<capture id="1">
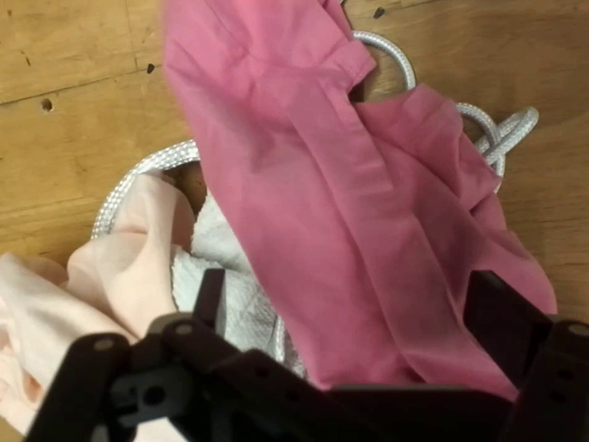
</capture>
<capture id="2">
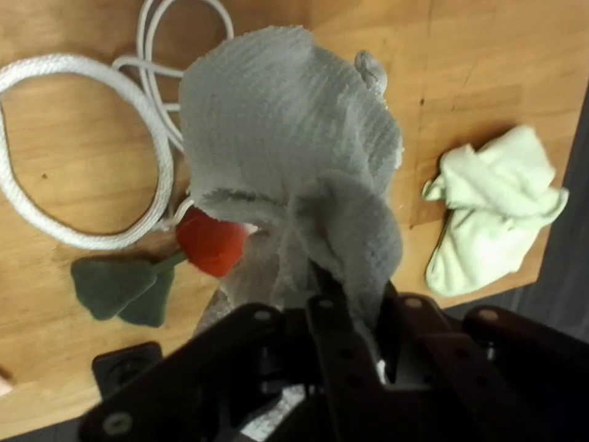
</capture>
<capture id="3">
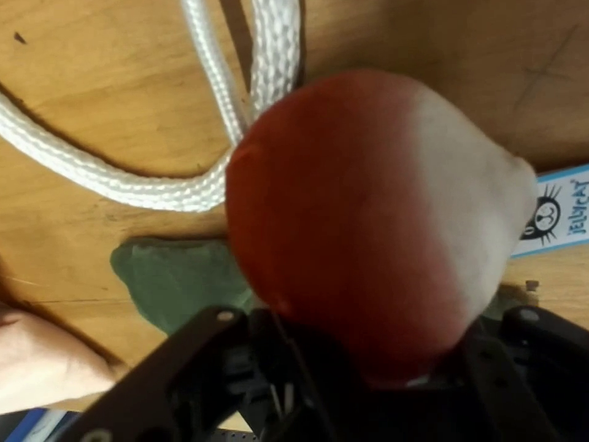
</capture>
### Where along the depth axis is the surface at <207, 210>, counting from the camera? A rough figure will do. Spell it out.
Eighteen centimetres.

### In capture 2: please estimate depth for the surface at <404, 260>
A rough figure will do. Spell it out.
Fifty-nine centimetres.

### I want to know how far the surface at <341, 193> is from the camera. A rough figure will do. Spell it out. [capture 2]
Fifteen centimetres.

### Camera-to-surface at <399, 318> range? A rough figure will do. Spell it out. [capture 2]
Twelve centimetres.

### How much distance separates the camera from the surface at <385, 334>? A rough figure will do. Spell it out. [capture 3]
Ten centimetres.

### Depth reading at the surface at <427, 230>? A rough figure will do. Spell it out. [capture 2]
Fifty-nine centimetres.

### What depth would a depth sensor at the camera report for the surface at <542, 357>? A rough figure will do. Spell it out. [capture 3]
Twelve centimetres.

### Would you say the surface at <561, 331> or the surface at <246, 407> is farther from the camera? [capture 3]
The surface at <246, 407>.

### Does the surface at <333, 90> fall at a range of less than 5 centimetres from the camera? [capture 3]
No.

